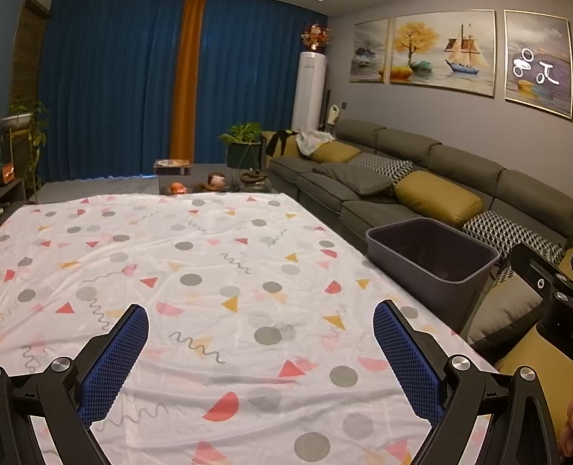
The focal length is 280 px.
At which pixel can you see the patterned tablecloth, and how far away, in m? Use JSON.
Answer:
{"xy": [181, 275], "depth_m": 0.385}

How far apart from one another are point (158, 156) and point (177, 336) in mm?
3134

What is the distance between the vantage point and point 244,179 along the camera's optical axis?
112.2 centimetres

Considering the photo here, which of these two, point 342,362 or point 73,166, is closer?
point 342,362

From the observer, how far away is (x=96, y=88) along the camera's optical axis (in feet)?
7.355

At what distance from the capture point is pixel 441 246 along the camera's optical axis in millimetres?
580

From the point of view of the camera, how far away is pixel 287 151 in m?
2.876

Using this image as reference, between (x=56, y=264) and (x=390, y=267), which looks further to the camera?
(x=390, y=267)

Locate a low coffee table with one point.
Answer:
[200,169]

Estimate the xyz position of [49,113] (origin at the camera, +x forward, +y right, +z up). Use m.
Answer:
(2.064, -2.604, 1.339)

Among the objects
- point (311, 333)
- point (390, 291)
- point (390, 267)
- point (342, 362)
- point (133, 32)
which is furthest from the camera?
point (133, 32)

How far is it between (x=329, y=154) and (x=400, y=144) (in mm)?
686

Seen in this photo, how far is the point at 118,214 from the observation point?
1.741 feet

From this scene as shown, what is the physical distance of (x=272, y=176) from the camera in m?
2.746

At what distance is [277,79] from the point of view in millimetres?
3146

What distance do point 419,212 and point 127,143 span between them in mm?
2988

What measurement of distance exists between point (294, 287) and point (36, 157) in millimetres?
2390

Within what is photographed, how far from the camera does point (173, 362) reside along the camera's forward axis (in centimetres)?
24.5

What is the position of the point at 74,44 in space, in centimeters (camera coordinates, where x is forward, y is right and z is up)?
(185.9, -227.5, 209.9)
